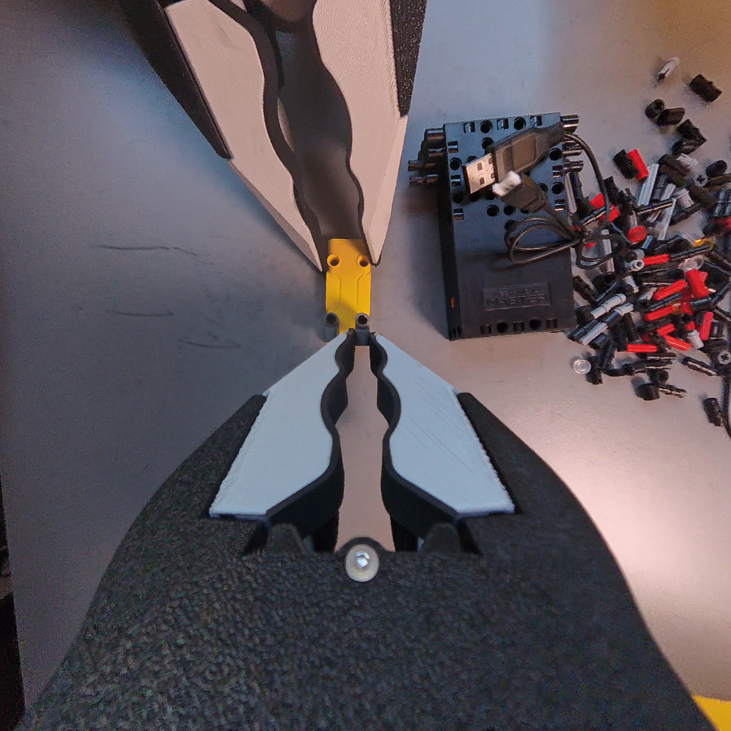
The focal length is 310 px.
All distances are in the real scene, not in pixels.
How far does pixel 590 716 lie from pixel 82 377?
23.6 cm

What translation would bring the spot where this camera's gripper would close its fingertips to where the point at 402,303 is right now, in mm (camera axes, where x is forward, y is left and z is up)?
(22, -21, 21)

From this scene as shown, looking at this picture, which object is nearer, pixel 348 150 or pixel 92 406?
pixel 348 150

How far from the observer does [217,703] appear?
0.125 feet

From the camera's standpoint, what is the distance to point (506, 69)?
0.558ft

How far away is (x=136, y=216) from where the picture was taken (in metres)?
0.172

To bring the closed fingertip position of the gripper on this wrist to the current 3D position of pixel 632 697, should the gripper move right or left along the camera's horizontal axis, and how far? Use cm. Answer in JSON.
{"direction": "right", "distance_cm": 3.4}

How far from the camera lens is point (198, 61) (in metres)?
0.103

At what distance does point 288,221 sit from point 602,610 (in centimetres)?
15.8

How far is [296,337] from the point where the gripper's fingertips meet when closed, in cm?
4.6

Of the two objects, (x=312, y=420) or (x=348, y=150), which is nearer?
(x=312, y=420)

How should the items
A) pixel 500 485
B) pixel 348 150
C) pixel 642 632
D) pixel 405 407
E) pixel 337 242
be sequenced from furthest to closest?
pixel 337 242 → pixel 348 150 → pixel 405 407 → pixel 500 485 → pixel 642 632

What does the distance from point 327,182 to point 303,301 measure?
6.8 centimetres

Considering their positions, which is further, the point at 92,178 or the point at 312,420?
the point at 92,178

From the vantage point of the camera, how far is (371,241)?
0.497 feet

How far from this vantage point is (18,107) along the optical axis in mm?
169

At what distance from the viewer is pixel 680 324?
6.63 inches

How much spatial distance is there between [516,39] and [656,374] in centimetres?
20.2

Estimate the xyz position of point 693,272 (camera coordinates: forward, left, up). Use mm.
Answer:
(168, -179, 51)

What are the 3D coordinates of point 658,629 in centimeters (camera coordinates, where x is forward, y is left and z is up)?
(18.1, -17.3, -15.6)

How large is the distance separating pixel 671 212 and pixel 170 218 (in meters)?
0.277

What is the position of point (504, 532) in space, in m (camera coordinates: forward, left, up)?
(0.060, -0.027, -0.033)

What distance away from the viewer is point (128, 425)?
176mm

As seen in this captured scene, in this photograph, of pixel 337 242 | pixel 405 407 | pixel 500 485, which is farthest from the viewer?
pixel 337 242

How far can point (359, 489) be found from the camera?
178 millimetres

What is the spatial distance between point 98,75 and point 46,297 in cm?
12.6

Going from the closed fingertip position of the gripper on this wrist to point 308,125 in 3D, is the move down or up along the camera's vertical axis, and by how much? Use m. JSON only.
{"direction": "up", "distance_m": 0.119}
